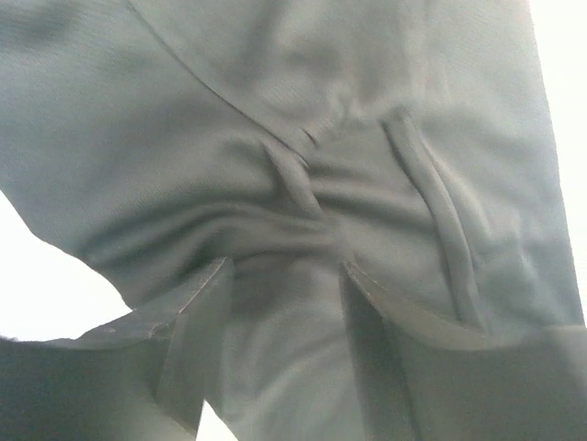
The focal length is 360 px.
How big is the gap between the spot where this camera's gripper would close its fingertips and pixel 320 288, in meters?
0.033

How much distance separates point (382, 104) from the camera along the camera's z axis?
16.1 cm

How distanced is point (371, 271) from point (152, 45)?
5.37 inches

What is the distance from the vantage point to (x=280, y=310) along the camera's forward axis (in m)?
0.168

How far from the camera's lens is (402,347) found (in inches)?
2.74

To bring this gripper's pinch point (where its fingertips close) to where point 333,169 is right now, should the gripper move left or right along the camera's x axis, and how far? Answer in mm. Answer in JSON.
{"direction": "right", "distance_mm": 22}

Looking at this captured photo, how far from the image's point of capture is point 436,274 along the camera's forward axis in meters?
0.195

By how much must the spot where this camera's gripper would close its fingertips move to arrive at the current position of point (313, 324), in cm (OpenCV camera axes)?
(1.5, 3.1, 2.7)

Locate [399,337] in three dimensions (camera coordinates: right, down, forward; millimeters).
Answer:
(23, 23, 73)

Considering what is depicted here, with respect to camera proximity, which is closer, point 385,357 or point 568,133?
point 385,357

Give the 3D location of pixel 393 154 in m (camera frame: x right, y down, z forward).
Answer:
(0.051, -0.033, 0.171)

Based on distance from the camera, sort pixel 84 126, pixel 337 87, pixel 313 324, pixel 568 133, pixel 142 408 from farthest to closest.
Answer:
pixel 568 133, pixel 313 324, pixel 337 87, pixel 84 126, pixel 142 408

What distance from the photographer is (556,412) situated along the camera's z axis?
0.035m

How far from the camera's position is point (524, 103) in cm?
18.7

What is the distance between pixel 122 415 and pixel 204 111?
0.352 ft

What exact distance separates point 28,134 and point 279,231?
0.098 metres

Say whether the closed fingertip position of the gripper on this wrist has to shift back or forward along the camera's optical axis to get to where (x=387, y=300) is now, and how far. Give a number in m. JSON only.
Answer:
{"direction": "back", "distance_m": 0.051}

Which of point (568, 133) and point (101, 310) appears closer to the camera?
point (101, 310)

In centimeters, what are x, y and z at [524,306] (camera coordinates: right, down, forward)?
(14.5, 5.0, 21.7)

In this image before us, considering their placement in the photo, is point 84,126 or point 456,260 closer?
point 84,126

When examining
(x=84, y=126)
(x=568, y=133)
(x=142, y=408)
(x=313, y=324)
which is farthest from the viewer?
(x=568, y=133)

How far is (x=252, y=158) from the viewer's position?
146mm

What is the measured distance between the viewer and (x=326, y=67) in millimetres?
148

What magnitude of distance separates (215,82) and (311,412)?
0.167 metres

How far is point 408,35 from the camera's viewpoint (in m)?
0.157

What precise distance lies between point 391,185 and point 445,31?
0.074 metres

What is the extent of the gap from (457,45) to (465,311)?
141 mm
